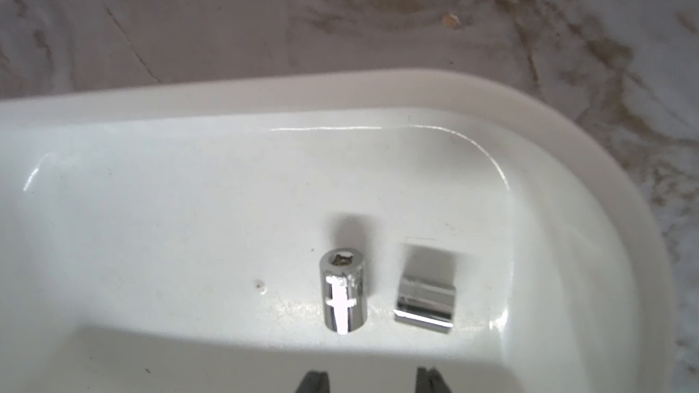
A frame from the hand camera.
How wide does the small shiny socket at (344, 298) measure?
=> 17 mm
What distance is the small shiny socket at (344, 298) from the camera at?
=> 149 mm
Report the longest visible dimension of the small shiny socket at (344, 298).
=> 37 mm
